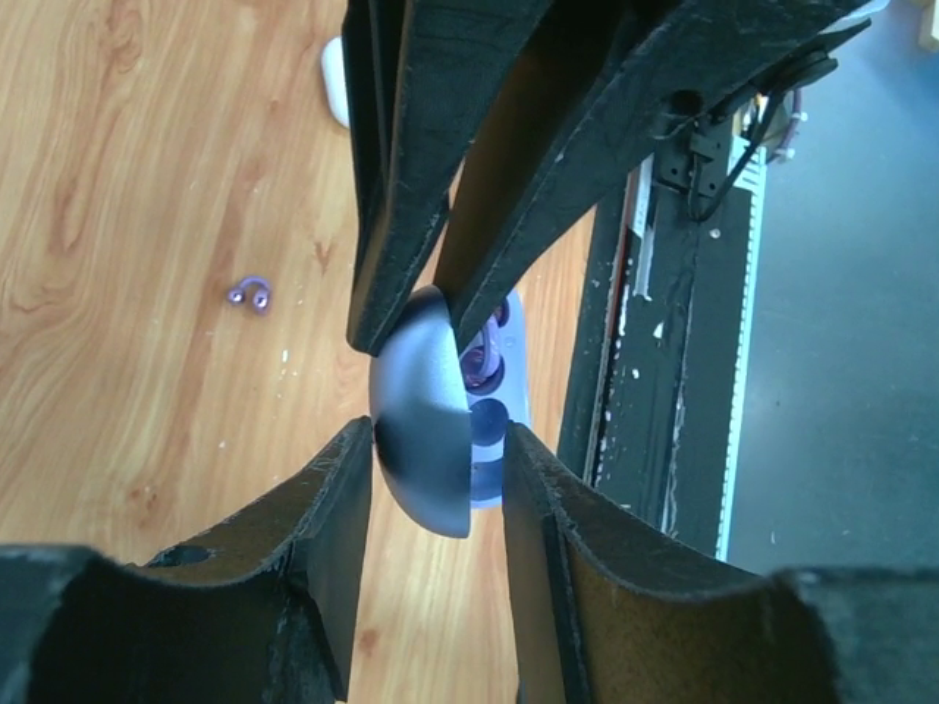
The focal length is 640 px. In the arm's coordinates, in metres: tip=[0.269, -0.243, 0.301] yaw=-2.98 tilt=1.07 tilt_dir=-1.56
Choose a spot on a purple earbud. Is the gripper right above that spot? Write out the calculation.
Purple earbud: pixel (260, 299)
Spot straight below the gripper: (436, 432)
Gap right in the picture ≈ -0.044 m
Gap up in the picture ≈ 0.095 m
Picture right, in the arm's axes = (cos(yaw), sin(yaw)) = (cos(-2.98), sin(-2.98)) = (-0.987, -0.161)
Picture up, in the arm's axes = (-sin(yaw), cos(yaw)) = (0.161, -0.987)
Move = gap right × picture right + gap up × picture up = -0.044 × (-0.987, -0.161) + 0.095 × (0.161, -0.987) = (0.059, -0.087) m
New position = tip + move = (0.269, -0.243) + (0.059, -0.087) = (0.328, -0.330) m
Distance to move = √(0.059² + (-0.087)²) = 0.105 m
Lined up (within 0.02 m)? 0.105 ≥ 0.02, so no
